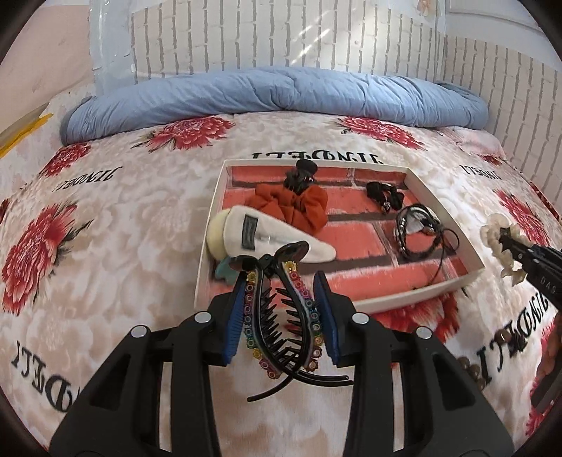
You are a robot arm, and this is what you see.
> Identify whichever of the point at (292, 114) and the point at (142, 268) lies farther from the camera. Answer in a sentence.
In terms of distance to the camera, between the point at (292, 114) and the point at (142, 268) the larger belongs to the point at (292, 114).
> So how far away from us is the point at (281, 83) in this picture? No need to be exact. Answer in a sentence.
The distance from the camera to the point at (281, 83) is 62 cm.
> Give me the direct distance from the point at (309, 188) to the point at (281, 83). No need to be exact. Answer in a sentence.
The segment joining the point at (309, 188) and the point at (281, 83) has a length of 56 cm.
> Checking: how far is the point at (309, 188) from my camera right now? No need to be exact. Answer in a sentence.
The camera is separated from the point at (309, 188) by 27 cm.
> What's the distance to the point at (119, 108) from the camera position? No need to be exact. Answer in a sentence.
Seen from the camera, the point at (119, 108) lies at a depth of 54 cm.
